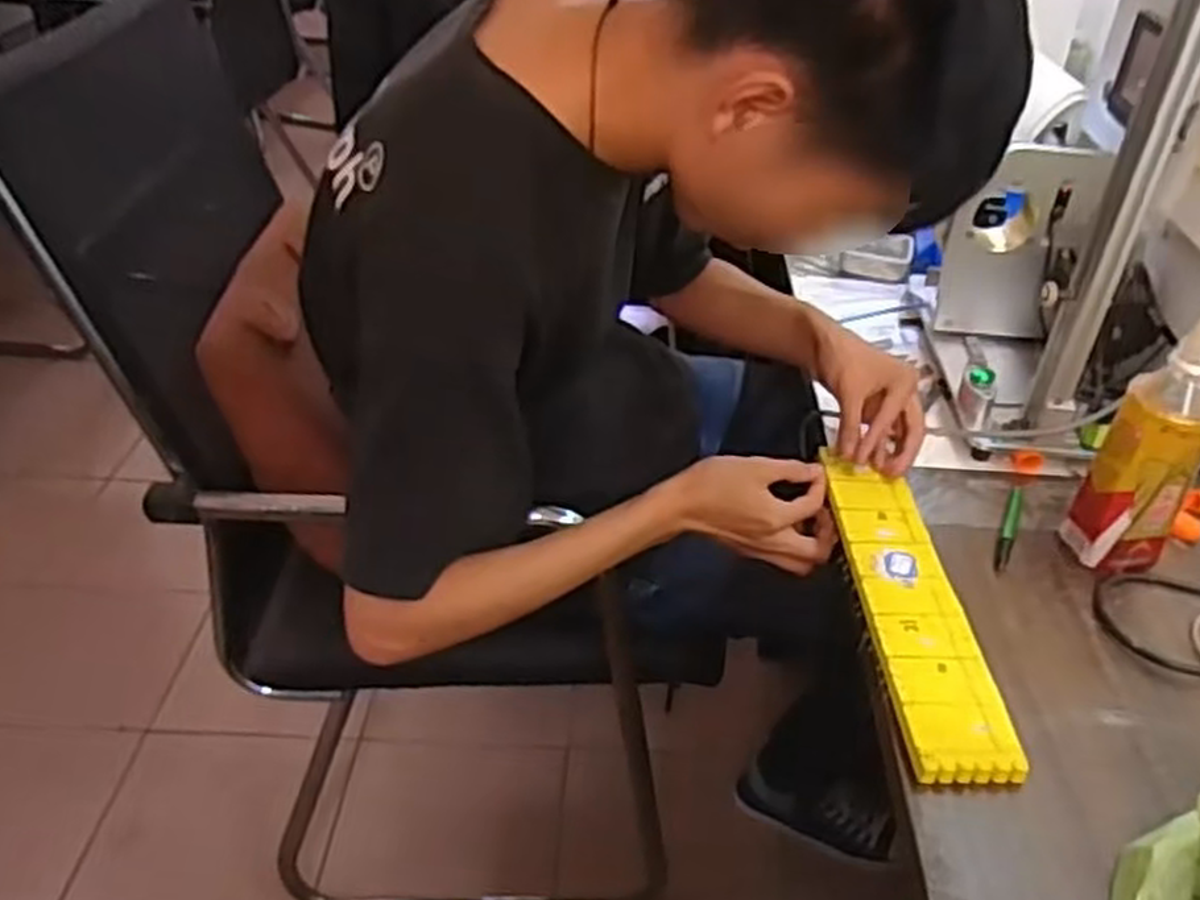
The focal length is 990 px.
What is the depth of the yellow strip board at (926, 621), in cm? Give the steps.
Edges: (877, 472), (976, 789)
True size ~ 24.1 cm
Size in the image = sqrt((976 - 877)**2 + (789 - 472)**2) = 332 px
Depth = focal length * true size / size in the image = 990 * 24.1 / 332 = 71.9 cm
